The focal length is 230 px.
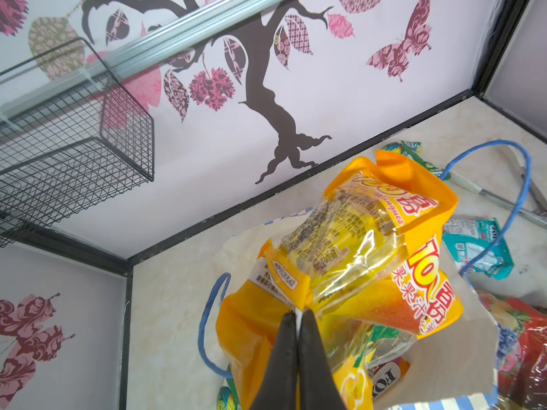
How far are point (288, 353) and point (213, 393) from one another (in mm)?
523

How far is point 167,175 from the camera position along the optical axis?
56.5 centimetres

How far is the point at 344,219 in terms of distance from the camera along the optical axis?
111 mm

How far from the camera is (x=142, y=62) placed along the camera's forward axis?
1.213 feet

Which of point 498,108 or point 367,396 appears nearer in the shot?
point 367,396

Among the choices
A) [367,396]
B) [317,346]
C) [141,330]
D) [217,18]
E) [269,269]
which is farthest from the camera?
[141,330]

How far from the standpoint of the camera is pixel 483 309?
0.223m

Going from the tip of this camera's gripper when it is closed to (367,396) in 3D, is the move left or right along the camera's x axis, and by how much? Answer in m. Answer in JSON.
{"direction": "right", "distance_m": 0.045}

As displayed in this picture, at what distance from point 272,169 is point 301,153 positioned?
94 millimetres

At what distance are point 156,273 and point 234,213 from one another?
25.1 cm

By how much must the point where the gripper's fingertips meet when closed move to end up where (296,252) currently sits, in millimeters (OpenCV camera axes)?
(2, -26, 11)

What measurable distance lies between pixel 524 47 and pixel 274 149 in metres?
0.696

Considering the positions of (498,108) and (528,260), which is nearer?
(528,260)

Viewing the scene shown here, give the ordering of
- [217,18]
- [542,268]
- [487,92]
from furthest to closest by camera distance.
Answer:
1. [487,92]
2. [542,268]
3. [217,18]

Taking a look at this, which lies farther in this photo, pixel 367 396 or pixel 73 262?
pixel 73 262

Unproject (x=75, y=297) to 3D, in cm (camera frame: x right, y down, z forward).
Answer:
(-44.8, 19.5, 57.4)

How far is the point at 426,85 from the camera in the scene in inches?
24.12

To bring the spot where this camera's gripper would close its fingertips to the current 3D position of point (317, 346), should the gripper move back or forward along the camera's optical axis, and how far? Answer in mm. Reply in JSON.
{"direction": "back", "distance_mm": 23}

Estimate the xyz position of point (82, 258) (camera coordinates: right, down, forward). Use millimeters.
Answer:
(-463, 122, 611)

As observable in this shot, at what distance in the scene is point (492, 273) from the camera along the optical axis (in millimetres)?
393

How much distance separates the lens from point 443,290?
138mm

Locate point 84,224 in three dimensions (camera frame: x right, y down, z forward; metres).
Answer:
(-0.446, 0.044, 0.593)

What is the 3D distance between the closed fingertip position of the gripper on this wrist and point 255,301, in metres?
0.020

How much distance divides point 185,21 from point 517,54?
0.816 meters

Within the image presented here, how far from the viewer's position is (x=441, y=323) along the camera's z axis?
138 millimetres

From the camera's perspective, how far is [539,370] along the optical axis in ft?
0.995

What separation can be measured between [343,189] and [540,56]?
800mm
